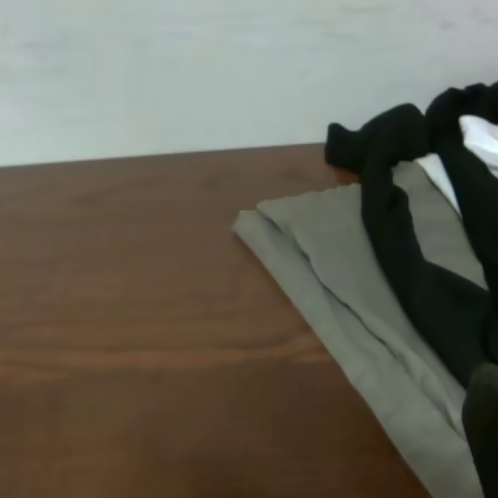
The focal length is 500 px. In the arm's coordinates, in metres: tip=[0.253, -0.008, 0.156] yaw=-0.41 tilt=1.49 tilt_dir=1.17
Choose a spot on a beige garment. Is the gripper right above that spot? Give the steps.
Beige garment: at (347, 282)
Where the gripper would land: below the picture
Gap right in the picture ≈ 0.075 m
Gap up in the picture ≈ 0.227 m
Picture right, in the arm's axes = (cos(yaw), sin(yaw)) = (cos(-0.41), sin(-0.41)) = (0.917, -0.399)
Picture up, in the arm's axes = (-sin(yaw), cos(yaw)) = (0.399, 0.917)
Move = gap right * picture right + gap up * picture up = 0.075 * (0.917, -0.399) + 0.227 * (0.399, 0.917) = (0.159, 0.178) m
Target = tip + move = (0.253, -0.008) + (0.159, 0.178) = (0.412, 0.170) m
Length of the move = sqrt(0.159^2 + 0.178^2) = 0.239 m
Lined up (within 0.02 m)? 0.239 >= 0.02, so no
